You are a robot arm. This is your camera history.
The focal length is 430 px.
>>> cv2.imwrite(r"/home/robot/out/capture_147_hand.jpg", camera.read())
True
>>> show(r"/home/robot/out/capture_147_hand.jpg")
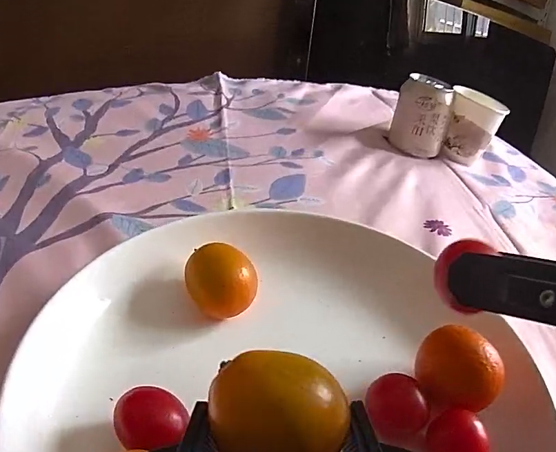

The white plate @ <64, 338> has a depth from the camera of 173mm.
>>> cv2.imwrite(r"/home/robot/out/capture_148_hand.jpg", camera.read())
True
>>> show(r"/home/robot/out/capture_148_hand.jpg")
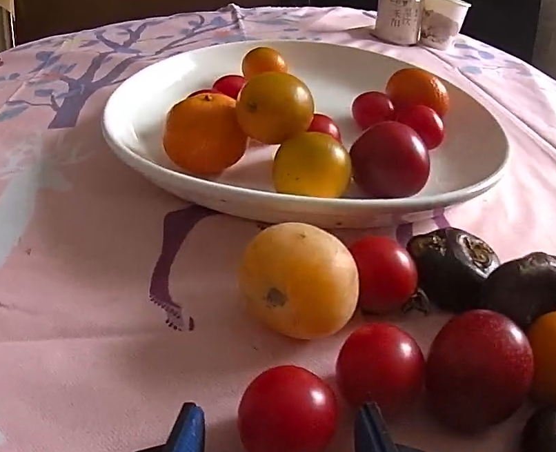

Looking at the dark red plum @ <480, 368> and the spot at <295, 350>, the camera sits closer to the dark red plum @ <480, 368>.
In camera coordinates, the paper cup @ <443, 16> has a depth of 540mm.
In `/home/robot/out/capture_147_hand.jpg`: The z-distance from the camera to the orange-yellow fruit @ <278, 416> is 90mm.
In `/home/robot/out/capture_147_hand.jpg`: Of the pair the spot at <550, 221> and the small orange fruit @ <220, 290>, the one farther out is the spot at <550, 221>.
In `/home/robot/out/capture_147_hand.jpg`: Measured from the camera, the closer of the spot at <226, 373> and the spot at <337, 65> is the spot at <226, 373>.
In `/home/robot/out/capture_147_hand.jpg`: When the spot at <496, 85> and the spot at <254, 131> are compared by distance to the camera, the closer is the spot at <254, 131>.
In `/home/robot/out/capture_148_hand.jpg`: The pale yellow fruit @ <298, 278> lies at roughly 136mm from the camera.
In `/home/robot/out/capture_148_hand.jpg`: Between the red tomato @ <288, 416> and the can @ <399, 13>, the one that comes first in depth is the red tomato.
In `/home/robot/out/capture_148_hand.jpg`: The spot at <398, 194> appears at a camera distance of 205mm.
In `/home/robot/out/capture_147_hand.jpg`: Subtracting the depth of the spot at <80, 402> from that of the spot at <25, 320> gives 47mm.
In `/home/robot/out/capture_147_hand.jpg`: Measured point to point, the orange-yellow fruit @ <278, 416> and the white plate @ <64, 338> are 130mm apart.
